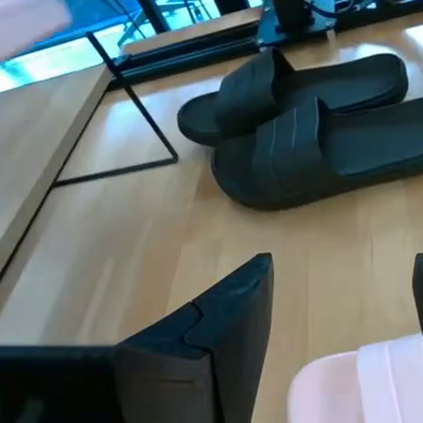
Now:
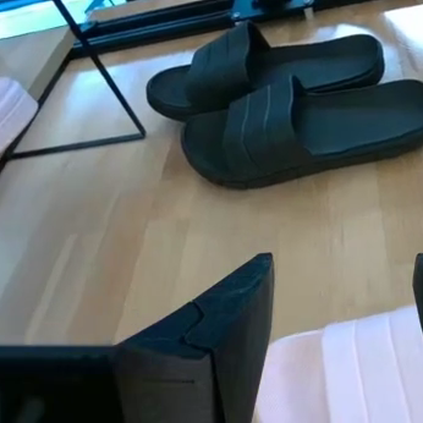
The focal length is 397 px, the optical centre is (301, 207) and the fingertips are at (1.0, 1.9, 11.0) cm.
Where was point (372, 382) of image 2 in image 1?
[409, 404]
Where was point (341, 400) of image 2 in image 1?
[379, 422]
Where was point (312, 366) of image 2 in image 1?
[349, 387]
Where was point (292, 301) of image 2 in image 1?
[326, 321]
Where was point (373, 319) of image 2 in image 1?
[408, 339]
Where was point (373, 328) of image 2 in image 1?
[408, 348]
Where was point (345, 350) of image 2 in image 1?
[380, 371]
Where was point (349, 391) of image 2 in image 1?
[386, 414]
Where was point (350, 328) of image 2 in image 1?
[384, 348]
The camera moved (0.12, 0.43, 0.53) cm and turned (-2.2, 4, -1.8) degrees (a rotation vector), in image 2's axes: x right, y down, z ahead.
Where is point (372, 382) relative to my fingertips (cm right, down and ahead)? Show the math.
Same point in image 1: (409, 404)
Lens distortion: small
Corrected for the turn = (409, 404) rotated by (2.2, -4, 1.8) degrees = (372, 385)
Disparity in y = 385 - 382 = 3 px, too small to triangulate
Depth ≈ 22.4 cm
Right of the camera = (x - centre x) × depth / focal length = (372 - 301) × 22.4 / 397 = 4.0 cm
Down from the camera = (y - centre y) × depth / focal length = (382 - 207) × 22.4 / 397 = 9.9 cm
From the fingertips = (right, down, depth) - fingertips = (4.0, 9.9, 22.4) - (1.0, 1.9, 11.0) = (3.0, 8.0, 11.4) cm
Between the fingers? no
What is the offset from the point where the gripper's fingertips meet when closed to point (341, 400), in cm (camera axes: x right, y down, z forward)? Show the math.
Same point in image 1: (379, 422)
Lens distortion: small
Corrected for the turn = (379, 422) rotated by (2.2, -4, 1.8) degrees = (343, 402)
Disparity in x = 343 - 341 = 2 px, too small to triangulate
Depth ≈ 22.5 cm
Right of the camera = (x - centre x) × depth / focal length = (341 - 301) × 22.5 / 397 = 2.3 cm
Down from the camera = (y - centre y) × depth / focal length = (400 - 207) × 22.5 / 397 = 10.9 cm
From the fingertips = (right, down, depth) - fingertips = (2.3, 10.9, 22.5) - (1.0, 1.9, 11.0) = (1.3, 9.0, 11.5) cm
Between the fingers? no
